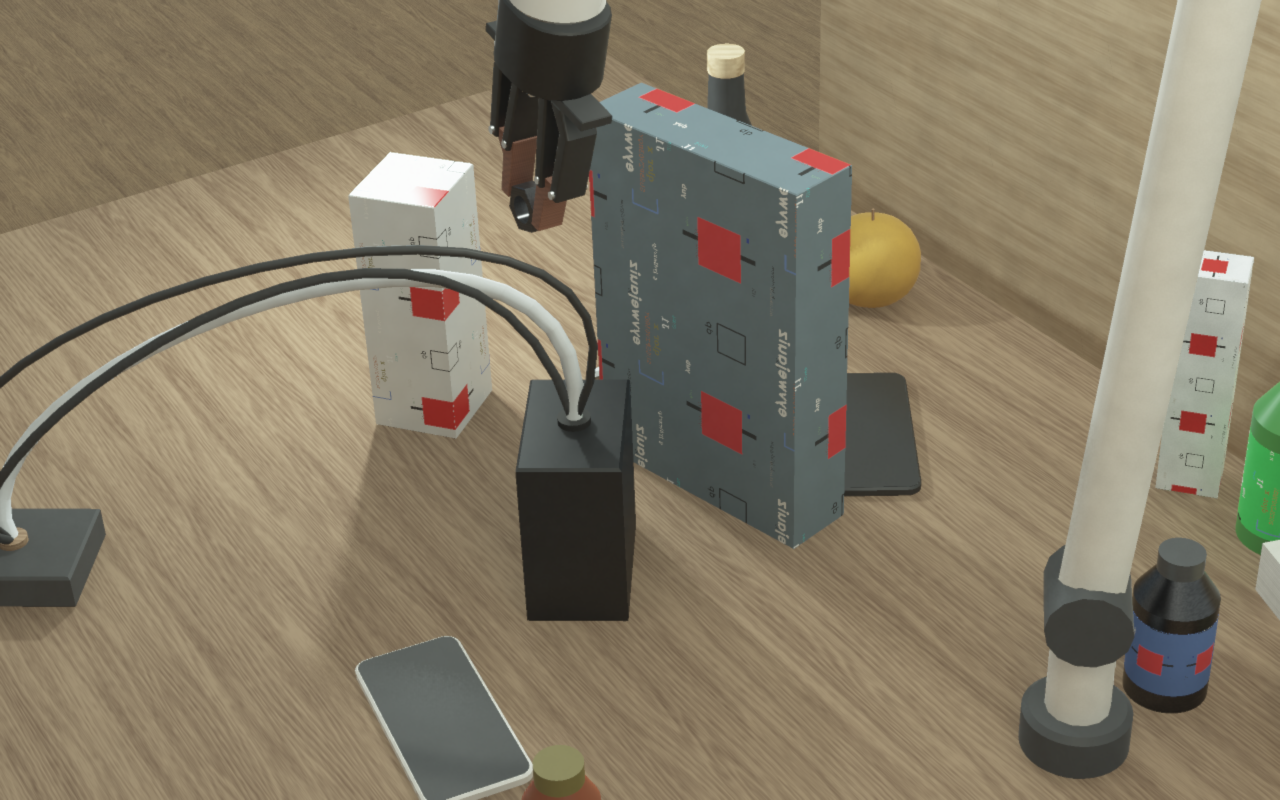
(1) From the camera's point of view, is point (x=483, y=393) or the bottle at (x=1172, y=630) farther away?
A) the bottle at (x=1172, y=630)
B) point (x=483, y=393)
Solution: B
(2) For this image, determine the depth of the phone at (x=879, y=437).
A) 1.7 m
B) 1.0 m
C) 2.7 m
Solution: A
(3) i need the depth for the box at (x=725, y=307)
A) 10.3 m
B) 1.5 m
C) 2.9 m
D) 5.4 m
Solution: B
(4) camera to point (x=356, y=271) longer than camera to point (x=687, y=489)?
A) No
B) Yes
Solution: A
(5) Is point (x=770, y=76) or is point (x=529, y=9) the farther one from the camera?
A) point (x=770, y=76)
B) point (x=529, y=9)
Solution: A
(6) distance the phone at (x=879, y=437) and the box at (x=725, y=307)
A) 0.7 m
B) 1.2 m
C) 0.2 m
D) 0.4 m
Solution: C
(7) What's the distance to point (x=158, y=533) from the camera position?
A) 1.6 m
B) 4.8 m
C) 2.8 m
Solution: A
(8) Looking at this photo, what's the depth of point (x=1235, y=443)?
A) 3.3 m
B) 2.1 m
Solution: B
